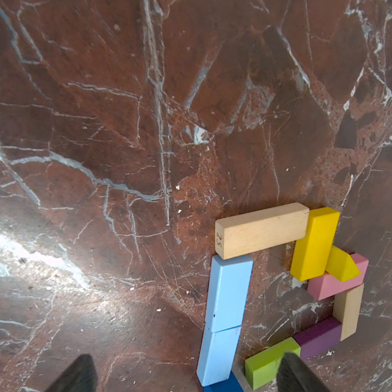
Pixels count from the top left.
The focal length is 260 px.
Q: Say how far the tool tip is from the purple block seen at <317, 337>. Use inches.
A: 9.7 inches
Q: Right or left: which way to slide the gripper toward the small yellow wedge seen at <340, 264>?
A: right
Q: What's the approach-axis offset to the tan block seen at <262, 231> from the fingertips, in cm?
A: 10.5 centimeters
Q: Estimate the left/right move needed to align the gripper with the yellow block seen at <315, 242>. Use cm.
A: 10.9 centimeters to the right
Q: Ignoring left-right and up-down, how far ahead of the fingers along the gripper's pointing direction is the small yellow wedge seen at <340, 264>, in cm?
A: 12.4 centimeters
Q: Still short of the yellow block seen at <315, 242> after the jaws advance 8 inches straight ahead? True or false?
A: false
